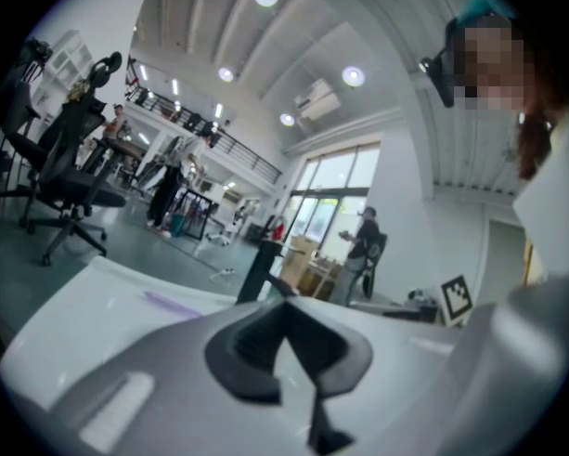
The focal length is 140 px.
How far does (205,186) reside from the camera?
212.0cm

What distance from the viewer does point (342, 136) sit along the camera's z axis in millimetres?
4102

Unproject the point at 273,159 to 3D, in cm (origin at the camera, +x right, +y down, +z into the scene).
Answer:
(-52.7, -328.7, 625.6)

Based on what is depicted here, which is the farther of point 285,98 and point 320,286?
point 285,98

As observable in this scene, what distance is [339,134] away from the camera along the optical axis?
4.075m

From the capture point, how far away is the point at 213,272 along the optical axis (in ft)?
4.614

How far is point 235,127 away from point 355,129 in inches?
189.42

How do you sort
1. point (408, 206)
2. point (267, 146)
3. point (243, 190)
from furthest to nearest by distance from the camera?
point (243, 190)
point (267, 146)
point (408, 206)

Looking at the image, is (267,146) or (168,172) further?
(267,146)

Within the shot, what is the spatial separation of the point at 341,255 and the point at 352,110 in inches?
189.87

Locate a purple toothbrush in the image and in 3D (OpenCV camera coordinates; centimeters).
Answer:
(174,303), at (-19.1, 13.2, 18.8)

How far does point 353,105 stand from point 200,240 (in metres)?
5.818

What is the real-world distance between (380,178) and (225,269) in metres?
3.459

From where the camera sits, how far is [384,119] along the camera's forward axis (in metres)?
2.742

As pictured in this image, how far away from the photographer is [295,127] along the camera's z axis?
18.000 feet

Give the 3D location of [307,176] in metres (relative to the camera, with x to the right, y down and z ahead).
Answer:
(0.922, -2.028, 5.313)

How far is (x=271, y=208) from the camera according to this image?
575.3 centimetres

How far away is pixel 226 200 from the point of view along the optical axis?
7.586 meters
